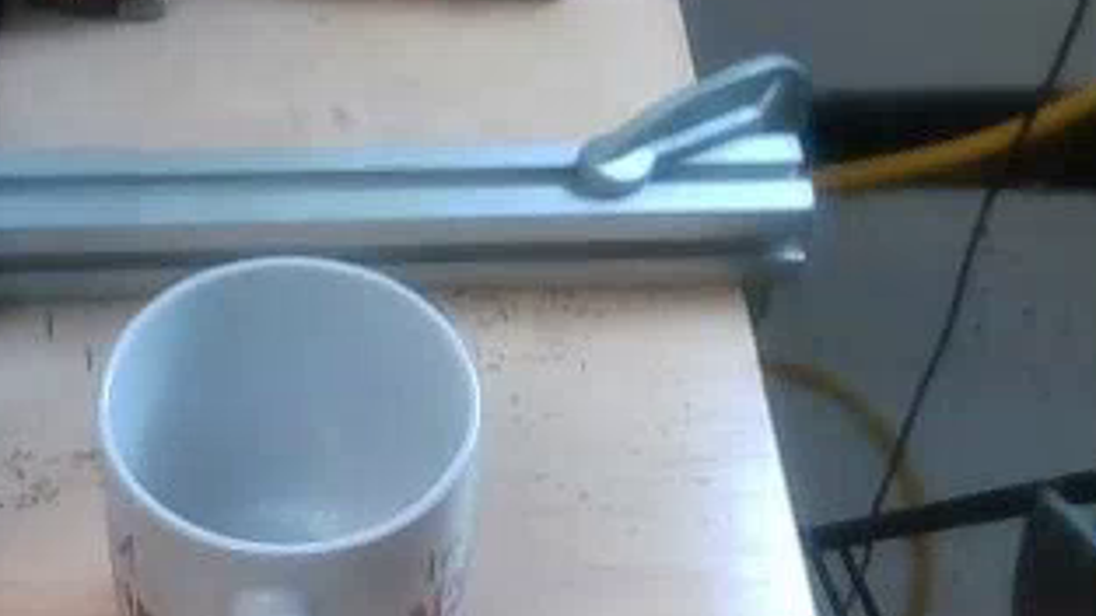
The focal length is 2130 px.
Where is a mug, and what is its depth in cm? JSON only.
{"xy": [292, 488], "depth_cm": 51.5}
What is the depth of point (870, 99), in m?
1.59
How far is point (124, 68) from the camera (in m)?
0.67
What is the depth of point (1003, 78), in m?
1.58
